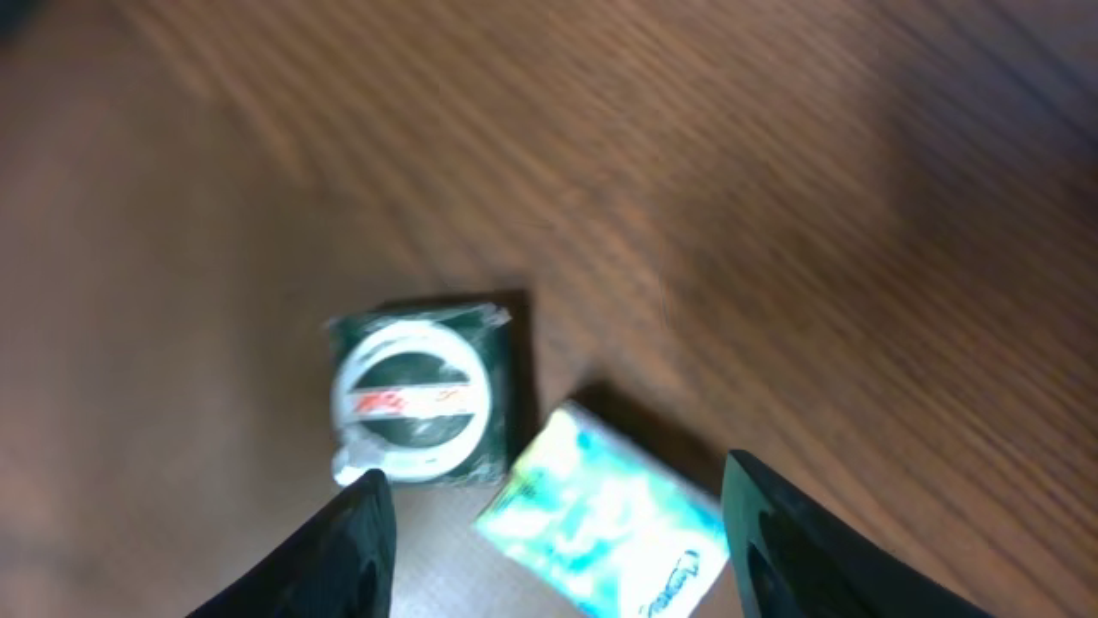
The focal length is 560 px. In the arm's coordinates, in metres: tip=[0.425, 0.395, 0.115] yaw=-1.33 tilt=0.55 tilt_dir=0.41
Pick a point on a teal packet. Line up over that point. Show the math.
Teal packet: at (596, 517)
Where the gripper would land: (573, 444)
Gap right in the picture ≈ 0.007 m
Gap up in the picture ≈ -0.023 m
Picture right, in the arm's axes = (cos(yaw), sin(yaw)) = (cos(-1.33), sin(-1.33)) = (0.238, -0.971)
Picture up, in the arm's axes = (-sin(yaw), cos(yaw)) = (0.971, 0.238)
Move = gap right × picture right + gap up × picture up = 0.007 × (0.238, -0.971) + (-0.023) × (0.971, 0.238) = (-0.021, -0.012) m
New position = tip + move = (0.425, 0.395) + (-0.021, -0.012) = (0.404, 0.383) m
Distance to move = √((-0.021)² + (-0.012)²) = 0.024 m
Lined up before moving (within 0.02 m)? 0.024 ≥ 0.02, so no
